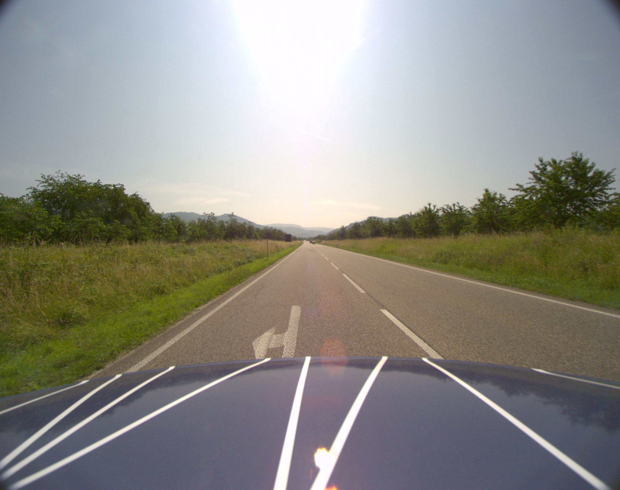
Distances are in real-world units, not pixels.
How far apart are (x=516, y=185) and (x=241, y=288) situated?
85.2 ft

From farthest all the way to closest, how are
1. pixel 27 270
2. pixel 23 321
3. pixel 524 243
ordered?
pixel 524 243
pixel 27 270
pixel 23 321

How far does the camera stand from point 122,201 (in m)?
39.1

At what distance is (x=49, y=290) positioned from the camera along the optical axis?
5521mm

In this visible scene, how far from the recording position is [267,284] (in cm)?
950

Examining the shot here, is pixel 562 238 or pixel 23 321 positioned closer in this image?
pixel 23 321

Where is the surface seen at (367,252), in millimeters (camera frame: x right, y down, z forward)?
(6497, 833, 25914)

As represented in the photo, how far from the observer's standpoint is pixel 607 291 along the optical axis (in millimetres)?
6192

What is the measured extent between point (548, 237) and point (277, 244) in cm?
3171

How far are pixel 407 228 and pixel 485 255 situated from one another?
140 feet

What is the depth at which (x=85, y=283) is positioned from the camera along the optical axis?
6010 millimetres

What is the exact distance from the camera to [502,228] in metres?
22.8

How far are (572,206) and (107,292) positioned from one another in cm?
2805

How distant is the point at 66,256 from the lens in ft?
21.8

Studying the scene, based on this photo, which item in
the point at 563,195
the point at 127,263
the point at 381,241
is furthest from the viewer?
the point at 381,241

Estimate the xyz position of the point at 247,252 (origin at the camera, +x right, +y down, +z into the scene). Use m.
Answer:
(-5.53, 0.67, 19.98)

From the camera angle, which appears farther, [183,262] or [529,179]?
[529,179]

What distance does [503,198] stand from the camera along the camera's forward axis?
2951 cm

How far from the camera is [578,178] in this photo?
1735cm

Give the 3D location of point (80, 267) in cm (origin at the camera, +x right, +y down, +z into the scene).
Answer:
(-678, 68, 664)

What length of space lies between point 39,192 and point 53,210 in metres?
3.12

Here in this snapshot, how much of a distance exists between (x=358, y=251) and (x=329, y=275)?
63.5ft
